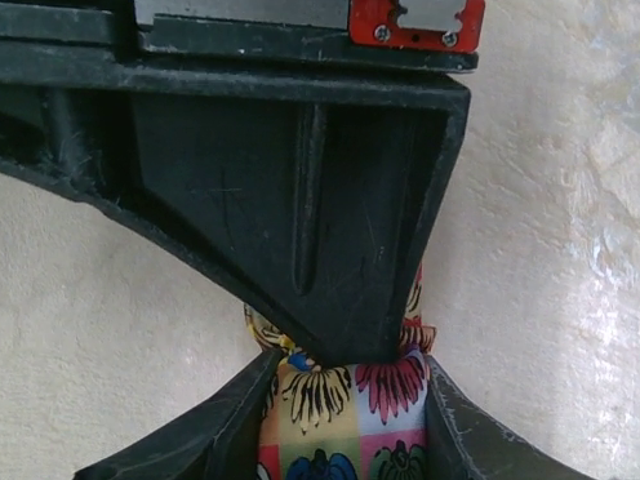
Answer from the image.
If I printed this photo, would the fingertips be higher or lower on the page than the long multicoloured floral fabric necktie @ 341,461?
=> higher
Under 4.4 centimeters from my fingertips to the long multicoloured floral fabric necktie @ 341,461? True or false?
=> true
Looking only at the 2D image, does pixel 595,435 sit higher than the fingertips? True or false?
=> false
